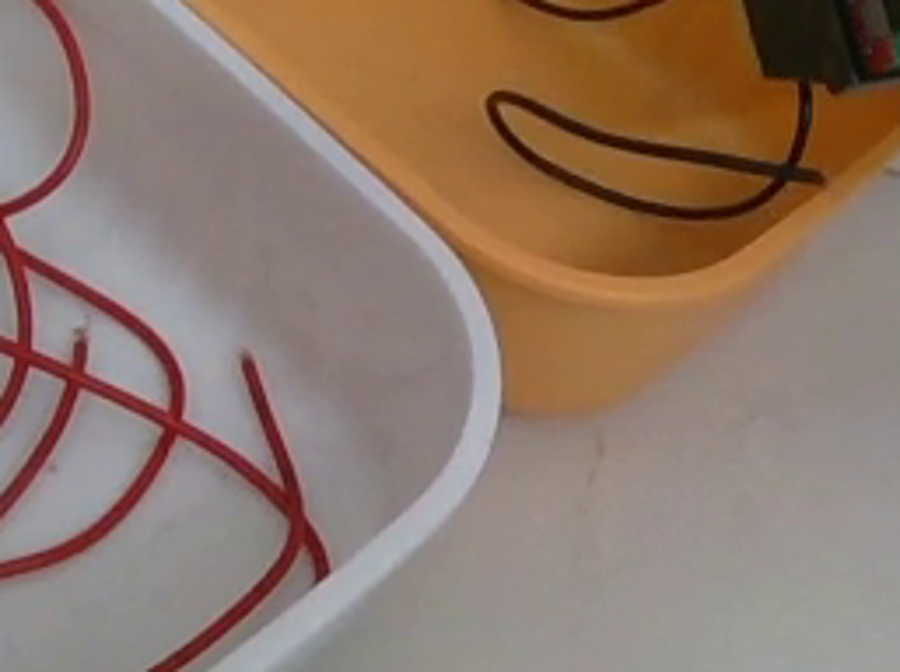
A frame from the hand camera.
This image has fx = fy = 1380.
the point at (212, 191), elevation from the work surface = 3.3 cm
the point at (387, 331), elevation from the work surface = 4.1 cm
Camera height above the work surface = 26.1 cm
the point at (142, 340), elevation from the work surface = 0.0 cm
